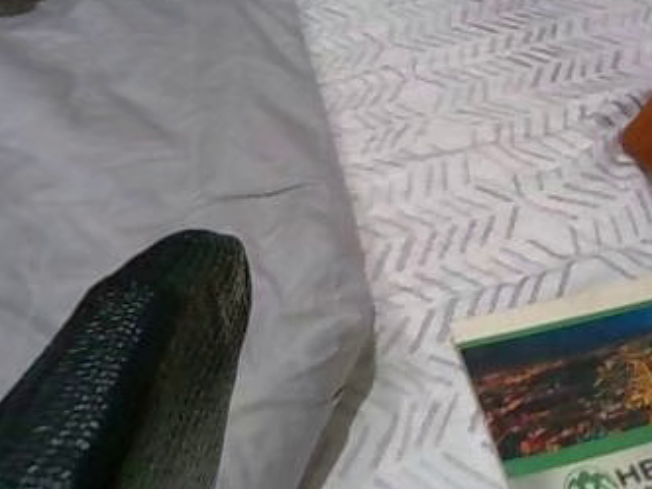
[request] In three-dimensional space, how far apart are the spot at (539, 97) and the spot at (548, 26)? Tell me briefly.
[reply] I get 12.3 cm.
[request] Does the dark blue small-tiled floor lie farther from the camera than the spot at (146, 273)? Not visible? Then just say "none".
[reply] none
